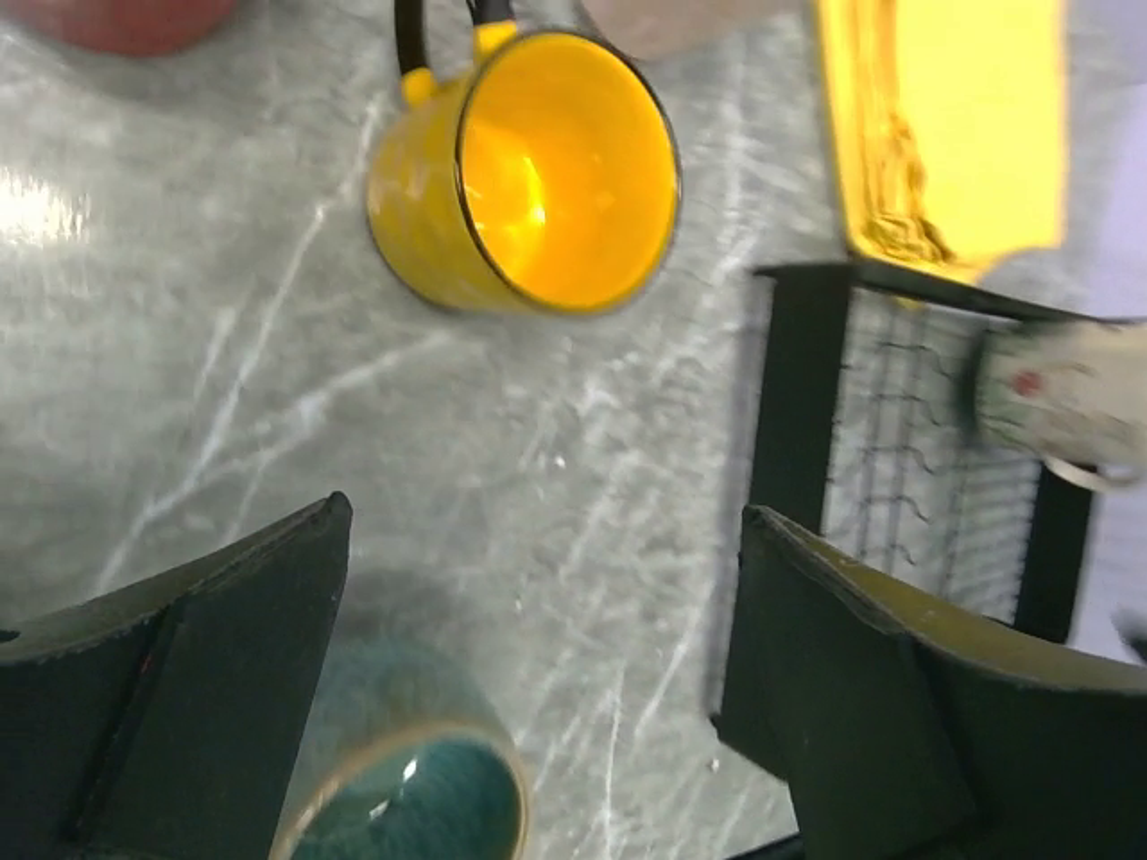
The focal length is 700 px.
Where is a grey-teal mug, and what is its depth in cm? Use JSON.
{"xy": [404, 789], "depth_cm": 29.8}
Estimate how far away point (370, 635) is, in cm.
29.6
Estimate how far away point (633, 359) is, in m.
0.358
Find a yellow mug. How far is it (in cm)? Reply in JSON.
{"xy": [540, 171], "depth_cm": 28.5}
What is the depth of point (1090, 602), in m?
0.676
